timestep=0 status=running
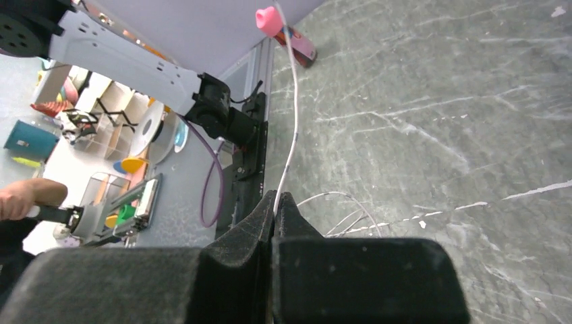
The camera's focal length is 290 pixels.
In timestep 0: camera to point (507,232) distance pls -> 25.6 cm.
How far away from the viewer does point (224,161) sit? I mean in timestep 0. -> 64.0 cm.
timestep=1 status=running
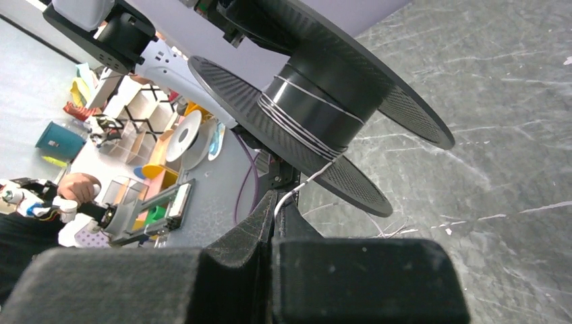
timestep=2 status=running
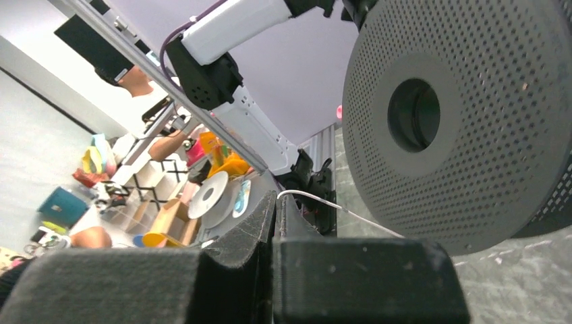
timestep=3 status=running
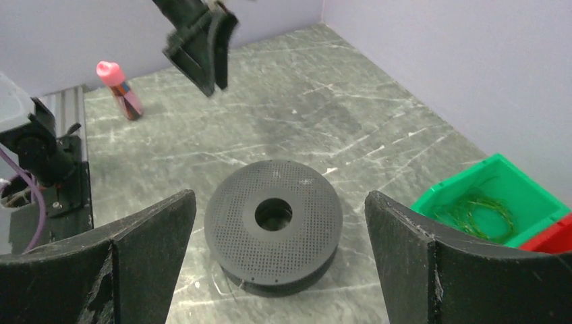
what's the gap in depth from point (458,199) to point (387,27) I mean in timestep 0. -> 17.0 cm.
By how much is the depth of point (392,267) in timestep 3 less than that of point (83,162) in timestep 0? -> 231.1 cm.
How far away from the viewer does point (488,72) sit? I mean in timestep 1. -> 42.8 cm.
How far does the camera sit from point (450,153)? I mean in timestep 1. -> 40.7 cm.
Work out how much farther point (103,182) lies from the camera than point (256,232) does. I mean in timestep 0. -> 226.2 cm.
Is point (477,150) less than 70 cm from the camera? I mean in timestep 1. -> Yes.
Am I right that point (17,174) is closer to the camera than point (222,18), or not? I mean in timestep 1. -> No.
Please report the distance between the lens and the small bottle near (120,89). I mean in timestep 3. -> 60.3 cm.
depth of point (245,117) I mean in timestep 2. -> 53.7 cm.
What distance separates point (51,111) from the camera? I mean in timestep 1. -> 260.3 cm.
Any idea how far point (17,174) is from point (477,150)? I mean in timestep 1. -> 306.0 cm.
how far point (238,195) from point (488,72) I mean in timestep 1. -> 55.4 cm.
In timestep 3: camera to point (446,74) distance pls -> 59.1 cm.
